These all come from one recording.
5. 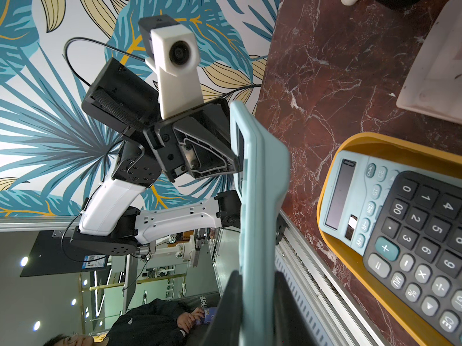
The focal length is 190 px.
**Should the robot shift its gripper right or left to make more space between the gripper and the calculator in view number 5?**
left

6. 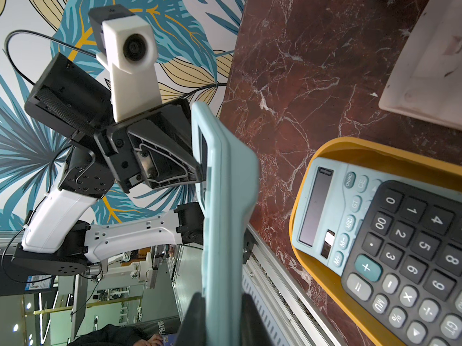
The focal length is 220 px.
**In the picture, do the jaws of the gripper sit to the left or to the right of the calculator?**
left

